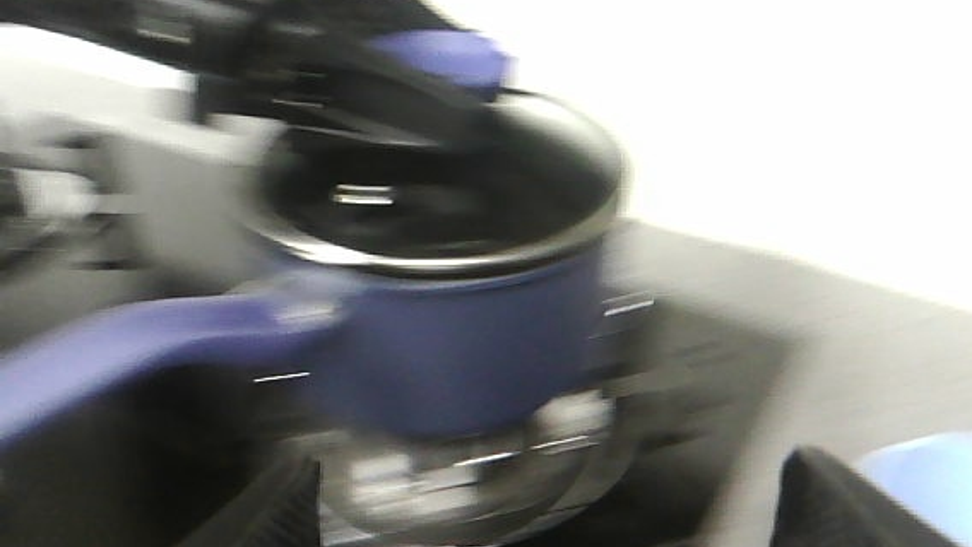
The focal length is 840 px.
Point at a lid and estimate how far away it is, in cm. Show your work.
Location: (336, 197)
Edge pixels: (248, 225), (621, 162)
Size in pixels = √((621 − 248)² + (225 − 162)²) = 378 px
Real size ≈ 15.5 cm
Distance = focal length × real size ÷ size in pixels = 840 × 15.5 ÷ 378 = 34.4 cm
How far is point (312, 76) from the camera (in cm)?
31.8
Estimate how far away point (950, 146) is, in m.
0.520
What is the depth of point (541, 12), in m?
0.578
